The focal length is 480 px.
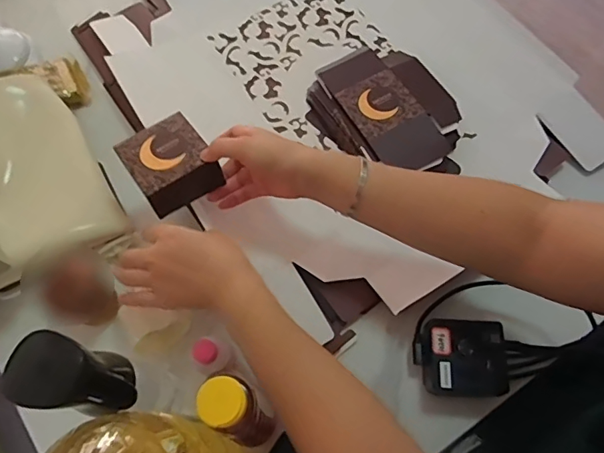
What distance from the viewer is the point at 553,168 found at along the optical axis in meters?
0.621

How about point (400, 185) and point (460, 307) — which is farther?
point (460, 307)

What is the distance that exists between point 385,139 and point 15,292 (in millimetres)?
484

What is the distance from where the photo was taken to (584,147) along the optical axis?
60.4cm

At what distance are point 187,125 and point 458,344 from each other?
14.74 inches

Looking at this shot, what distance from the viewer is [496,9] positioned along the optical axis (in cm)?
67.2

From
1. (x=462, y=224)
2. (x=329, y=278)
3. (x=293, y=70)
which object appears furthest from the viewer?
(x=293, y=70)

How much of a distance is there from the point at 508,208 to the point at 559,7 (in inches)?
63.53

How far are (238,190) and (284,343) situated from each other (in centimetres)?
20.5

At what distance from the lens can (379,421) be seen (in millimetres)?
390

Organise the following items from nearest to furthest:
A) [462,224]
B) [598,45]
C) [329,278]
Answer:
[462,224], [329,278], [598,45]

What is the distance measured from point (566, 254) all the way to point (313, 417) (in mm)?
242

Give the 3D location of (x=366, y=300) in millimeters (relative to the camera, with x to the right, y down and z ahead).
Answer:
(74, 85, 556)

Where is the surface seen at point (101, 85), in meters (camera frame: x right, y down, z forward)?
(-0.293, -0.206, 0.708)

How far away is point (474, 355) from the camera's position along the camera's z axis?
0.497 metres

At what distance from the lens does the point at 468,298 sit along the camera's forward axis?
56.2 centimetres

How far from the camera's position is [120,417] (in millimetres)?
341

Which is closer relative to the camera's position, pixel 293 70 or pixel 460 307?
pixel 460 307

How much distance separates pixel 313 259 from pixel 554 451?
1.167 feet

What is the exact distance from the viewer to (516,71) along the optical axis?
65.1cm

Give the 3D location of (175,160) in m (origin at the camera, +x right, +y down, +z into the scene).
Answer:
(-0.134, -0.070, 0.513)

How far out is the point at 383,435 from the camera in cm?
38.4

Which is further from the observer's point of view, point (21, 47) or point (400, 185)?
point (21, 47)
